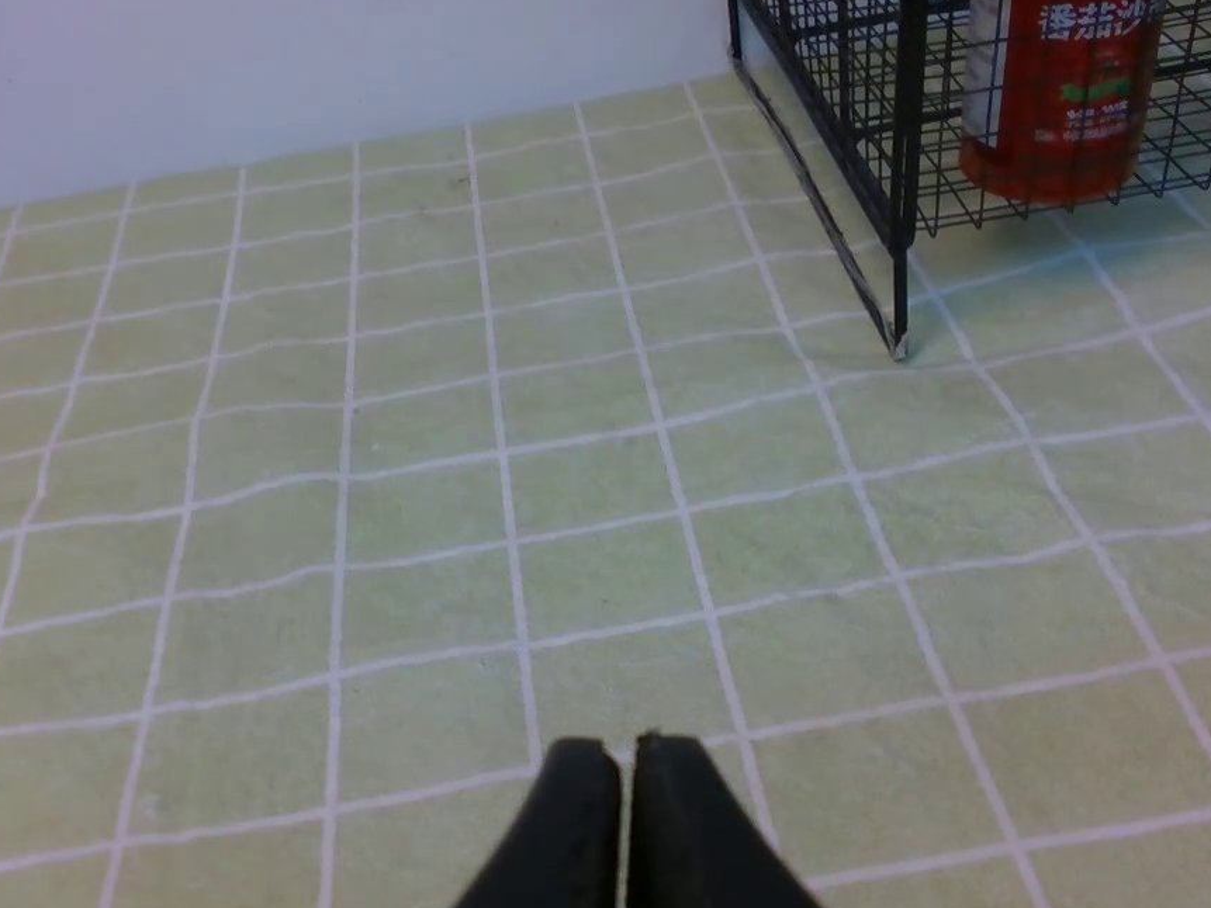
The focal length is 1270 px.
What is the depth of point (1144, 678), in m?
0.292
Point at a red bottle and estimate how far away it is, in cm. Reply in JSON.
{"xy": [1062, 47], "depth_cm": 33.5}
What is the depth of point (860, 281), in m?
0.422
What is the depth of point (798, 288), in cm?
42.9
